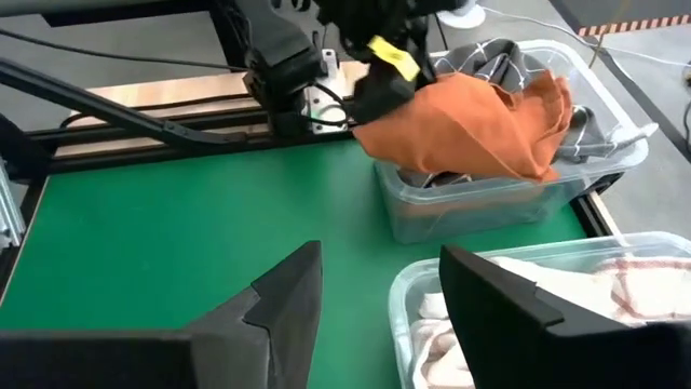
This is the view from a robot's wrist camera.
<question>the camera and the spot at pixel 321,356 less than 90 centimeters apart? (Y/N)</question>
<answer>Y</answer>
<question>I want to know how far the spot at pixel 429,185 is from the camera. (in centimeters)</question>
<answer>31.7 centimeters, roughly.</answer>
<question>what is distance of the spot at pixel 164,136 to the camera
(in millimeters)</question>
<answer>About 472 millimeters.</answer>
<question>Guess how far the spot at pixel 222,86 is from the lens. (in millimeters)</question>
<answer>The depth is 590 millimeters.</answer>
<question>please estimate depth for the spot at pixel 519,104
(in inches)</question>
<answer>Its depth is about 12.9 inches.</answer>
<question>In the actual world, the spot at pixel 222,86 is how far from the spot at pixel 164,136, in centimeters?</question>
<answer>Straight line: 16.2 centimeters.</answer>
